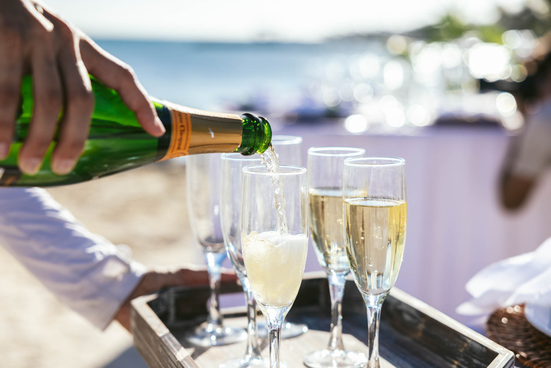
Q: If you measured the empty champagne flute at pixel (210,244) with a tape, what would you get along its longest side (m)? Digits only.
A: 0.20
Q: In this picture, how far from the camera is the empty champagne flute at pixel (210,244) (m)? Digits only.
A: 0.84
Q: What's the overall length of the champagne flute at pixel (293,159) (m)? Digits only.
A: 0.22
